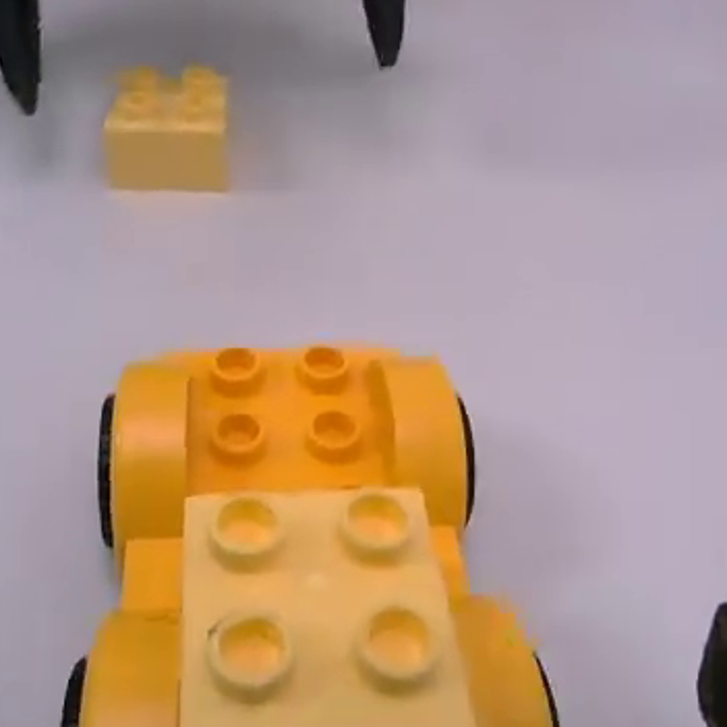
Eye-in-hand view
- To push the small yellow block near (164, 129) aside, should the gripper travel along the left or right part of the frame?
[a] left
[b] right
- a
- If sunlight bounced off a mirror at the pale yellow block near (326, 694) and landed on the small yellow block near (164, 129), which way in the frame would the reflected light travel, right or left?
[a] left
[b] right
- a
- If you swept your eyes up from the bottom edge of the picture, which of the pale yellow block near (326, 694) or the small yellow block near (164, 129) would you come to first?
[a] the pale yellow block
[b] the small yellow block
- a
- Would a stick that only spans the distance from the camera to the pale yellow block near (326, 694) be long enough to touch the small yellow block near (164, 129) from the camera?
[a] yes
[b] no
- b
- If you crop this photo a little at a time from the bottom edge, which of the pale yellow block near (326, 694) or the small yellow block near (164, 129) gets cut off first?
[a] the pale yellow block
[b] the small yellow block
- a
